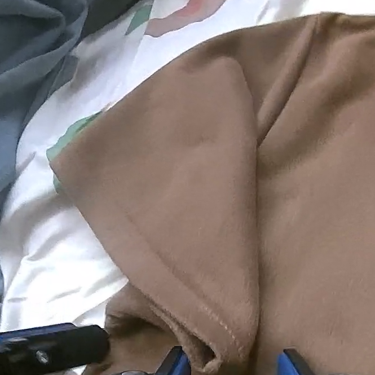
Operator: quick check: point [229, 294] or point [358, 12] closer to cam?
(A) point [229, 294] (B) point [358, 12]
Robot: A
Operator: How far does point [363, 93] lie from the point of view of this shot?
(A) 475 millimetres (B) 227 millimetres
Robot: B
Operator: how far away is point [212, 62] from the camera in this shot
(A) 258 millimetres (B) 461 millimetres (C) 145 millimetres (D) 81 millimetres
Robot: A
